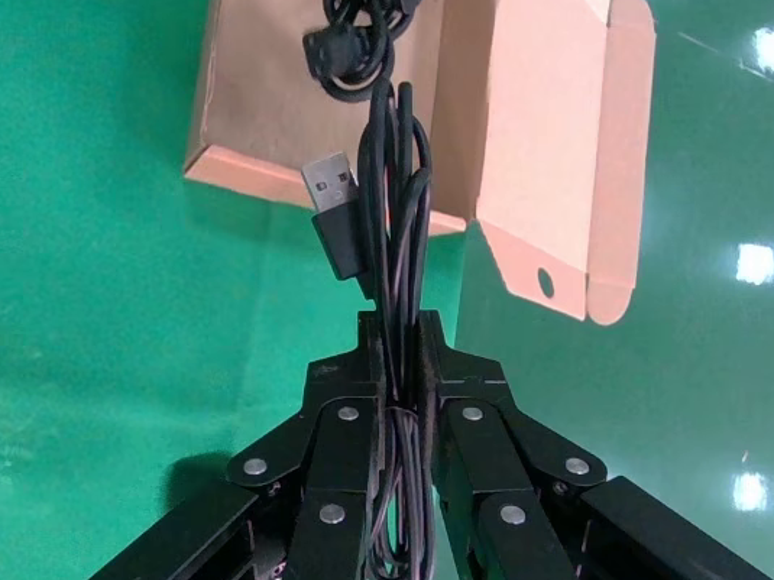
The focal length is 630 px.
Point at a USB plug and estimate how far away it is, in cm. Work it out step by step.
Location: (332, 209)
Edges: (324, 159), (352, 277)
Span in pixels = sqrt((352 - 324)^2 + (277 - 159)^2) = 121 px
Actual span: about 2.9 cm
Depth = focal length * actual span / span in pixels = 630 * 2.9 / 121 = 15.1 cm
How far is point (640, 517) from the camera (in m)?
0.090
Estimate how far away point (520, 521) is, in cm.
8.5
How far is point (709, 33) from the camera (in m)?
0.623
